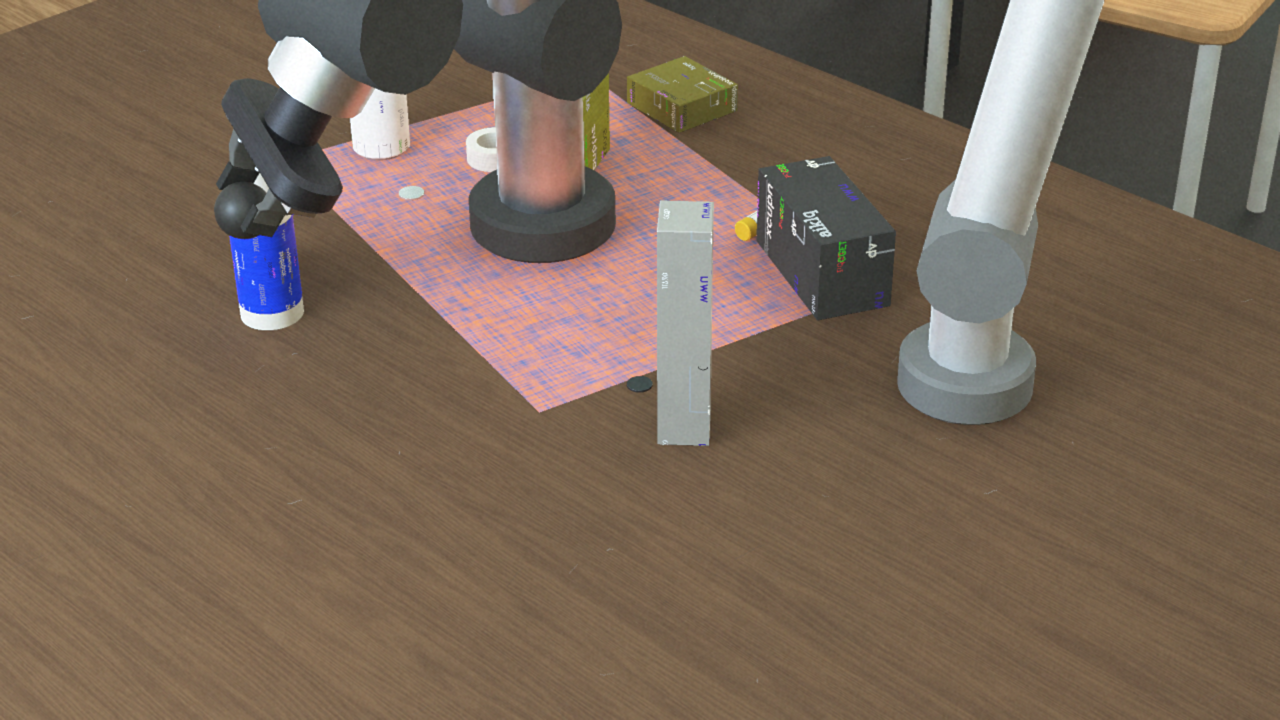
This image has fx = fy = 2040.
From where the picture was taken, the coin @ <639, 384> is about 1.6 m away.
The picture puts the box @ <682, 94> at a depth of 1.9 m.
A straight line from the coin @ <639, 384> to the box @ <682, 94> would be 0.4 m long.
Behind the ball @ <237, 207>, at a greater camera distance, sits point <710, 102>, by 0.5 m.
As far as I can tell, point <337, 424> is 1.5 m from the camera.
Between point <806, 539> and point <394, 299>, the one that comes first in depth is point <806, 539>.
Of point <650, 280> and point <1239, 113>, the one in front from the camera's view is point <650, 280>.
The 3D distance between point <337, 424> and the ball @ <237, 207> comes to 0.2 m.
